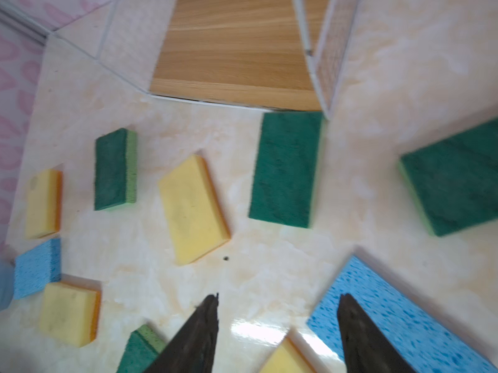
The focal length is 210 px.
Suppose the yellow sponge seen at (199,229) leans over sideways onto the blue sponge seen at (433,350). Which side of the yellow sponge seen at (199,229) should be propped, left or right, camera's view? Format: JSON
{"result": "right"}
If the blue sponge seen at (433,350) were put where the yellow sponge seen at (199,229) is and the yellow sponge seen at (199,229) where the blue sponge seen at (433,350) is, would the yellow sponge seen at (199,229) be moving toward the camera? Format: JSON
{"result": "yes"}
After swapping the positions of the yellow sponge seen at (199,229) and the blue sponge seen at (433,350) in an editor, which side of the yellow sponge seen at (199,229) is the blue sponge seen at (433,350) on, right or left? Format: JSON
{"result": "left"}
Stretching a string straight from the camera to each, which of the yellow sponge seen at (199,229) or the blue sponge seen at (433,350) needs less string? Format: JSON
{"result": "the blue sponge"}
